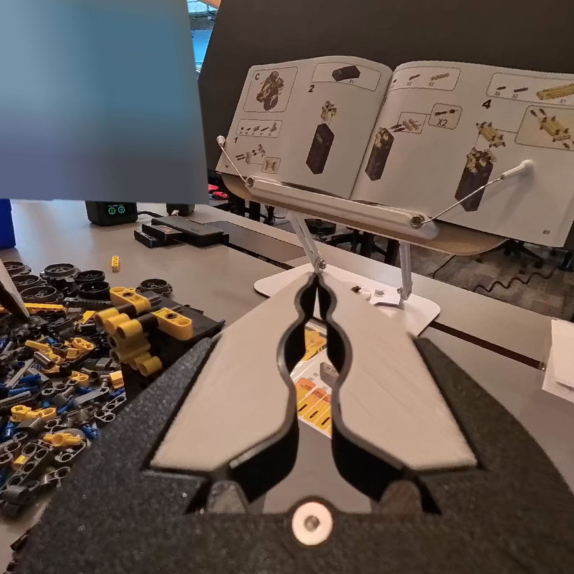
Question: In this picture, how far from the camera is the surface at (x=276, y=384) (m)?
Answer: 0.081

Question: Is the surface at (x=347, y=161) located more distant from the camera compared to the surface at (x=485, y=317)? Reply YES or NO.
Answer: NO

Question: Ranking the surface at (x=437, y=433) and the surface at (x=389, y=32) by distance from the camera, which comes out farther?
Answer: surface at (x=389, y=32)

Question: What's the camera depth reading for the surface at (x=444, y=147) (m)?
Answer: 0.284

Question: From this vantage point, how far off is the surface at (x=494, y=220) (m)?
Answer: 0.263

